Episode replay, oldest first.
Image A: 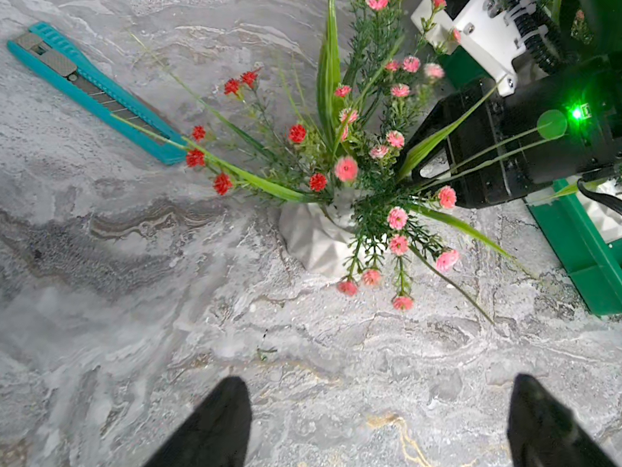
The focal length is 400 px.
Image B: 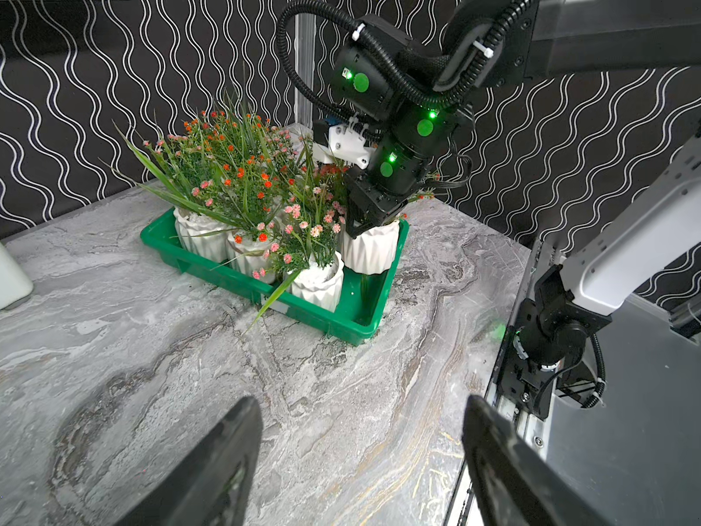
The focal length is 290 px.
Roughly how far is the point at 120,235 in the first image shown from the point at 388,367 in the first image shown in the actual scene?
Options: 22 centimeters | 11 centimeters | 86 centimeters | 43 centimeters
22 centimeters
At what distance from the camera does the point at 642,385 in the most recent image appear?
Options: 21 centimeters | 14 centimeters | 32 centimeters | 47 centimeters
47 centimeters
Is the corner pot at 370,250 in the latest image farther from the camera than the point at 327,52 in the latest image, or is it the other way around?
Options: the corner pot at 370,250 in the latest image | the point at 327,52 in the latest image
the point at 327,52 in the latest image
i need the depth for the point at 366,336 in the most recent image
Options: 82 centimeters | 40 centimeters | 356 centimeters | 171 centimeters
40 centimeters
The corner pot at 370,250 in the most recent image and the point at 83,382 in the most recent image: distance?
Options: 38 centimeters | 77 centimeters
38 centimeters
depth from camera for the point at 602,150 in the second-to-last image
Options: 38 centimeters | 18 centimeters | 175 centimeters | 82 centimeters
18 centimeters
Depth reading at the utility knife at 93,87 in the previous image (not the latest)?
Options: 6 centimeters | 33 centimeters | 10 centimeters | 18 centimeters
33 centimeters
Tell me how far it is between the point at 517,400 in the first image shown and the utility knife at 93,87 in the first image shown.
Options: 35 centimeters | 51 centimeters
35 centimeters
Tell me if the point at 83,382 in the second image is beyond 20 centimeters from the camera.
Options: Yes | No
Yes
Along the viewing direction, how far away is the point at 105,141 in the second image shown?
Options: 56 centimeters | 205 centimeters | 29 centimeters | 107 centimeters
56 centimeters
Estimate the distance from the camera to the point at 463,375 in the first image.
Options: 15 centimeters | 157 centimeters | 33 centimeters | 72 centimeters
33 centimeters
